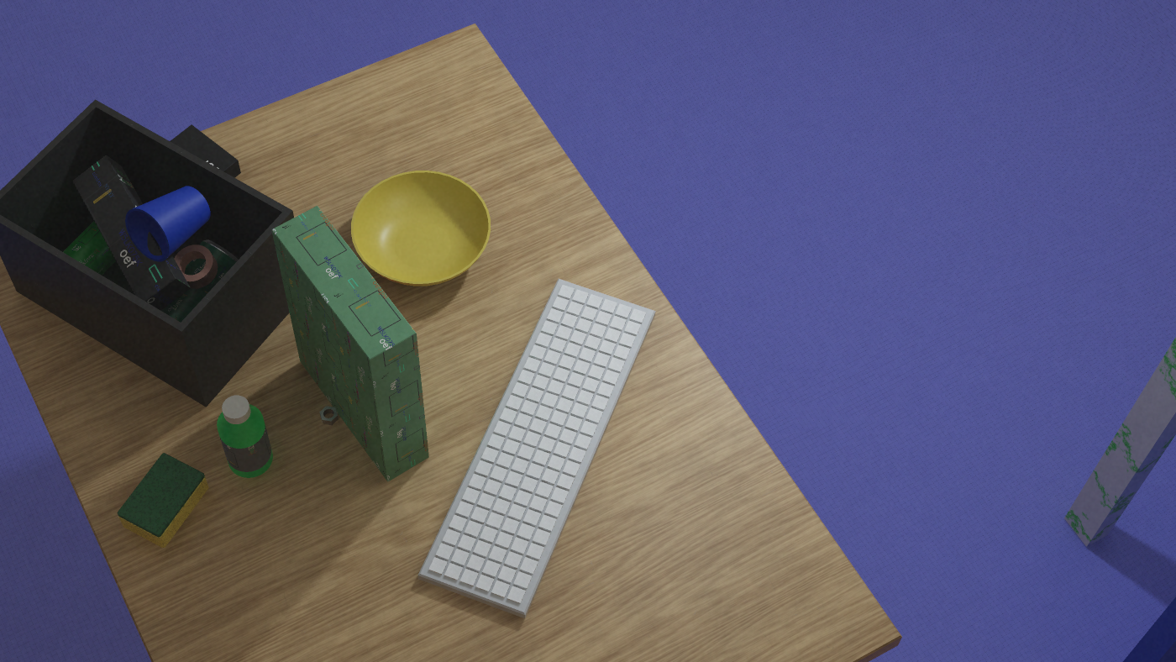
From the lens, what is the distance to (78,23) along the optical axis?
3.537 meters

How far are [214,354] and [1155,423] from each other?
4.820 ft

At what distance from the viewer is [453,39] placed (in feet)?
7.680

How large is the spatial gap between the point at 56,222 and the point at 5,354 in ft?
3.656

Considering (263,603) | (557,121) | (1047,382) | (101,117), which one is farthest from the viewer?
(557,121)

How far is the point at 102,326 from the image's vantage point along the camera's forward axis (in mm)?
2012

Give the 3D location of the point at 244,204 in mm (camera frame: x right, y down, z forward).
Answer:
(-408, -150, 2009)

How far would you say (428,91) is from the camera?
7.515 feet

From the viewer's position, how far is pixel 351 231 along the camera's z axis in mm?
2106

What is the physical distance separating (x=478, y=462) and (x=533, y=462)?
0.213ft

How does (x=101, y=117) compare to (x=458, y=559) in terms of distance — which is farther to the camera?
(x=101, y=117)

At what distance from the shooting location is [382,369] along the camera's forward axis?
1.771 meters

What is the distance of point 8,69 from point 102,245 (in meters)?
1.569

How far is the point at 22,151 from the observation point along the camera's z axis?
3354 millimetres

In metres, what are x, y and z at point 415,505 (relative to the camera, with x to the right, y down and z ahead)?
(-0.200, 0.202, 1.959)

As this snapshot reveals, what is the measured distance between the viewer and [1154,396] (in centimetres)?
258.8

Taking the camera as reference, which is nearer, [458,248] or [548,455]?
[548,455]
